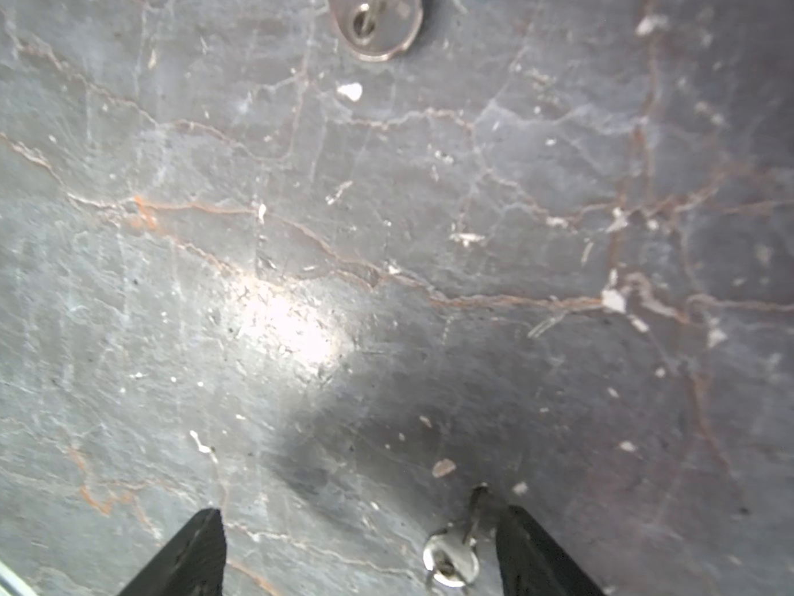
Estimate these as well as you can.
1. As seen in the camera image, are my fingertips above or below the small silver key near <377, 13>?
below
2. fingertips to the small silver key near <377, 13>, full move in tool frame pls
0.2 in right, then 4.1 in up, then 1.5 in forward
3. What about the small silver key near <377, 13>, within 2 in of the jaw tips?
no
